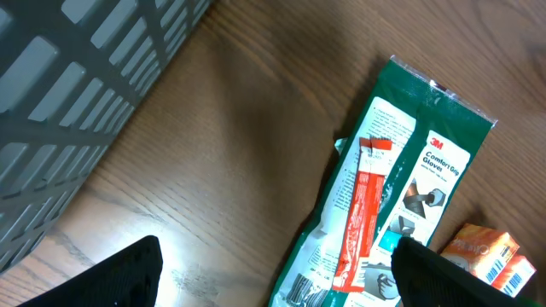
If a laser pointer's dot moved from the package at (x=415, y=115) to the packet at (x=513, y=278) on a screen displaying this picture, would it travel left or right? Right.
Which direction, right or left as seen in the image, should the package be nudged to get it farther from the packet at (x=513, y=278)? Left.
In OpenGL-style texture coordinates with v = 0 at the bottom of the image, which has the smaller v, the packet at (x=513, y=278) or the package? The packet.
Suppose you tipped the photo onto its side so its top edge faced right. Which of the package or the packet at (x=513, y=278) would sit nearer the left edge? The packet.
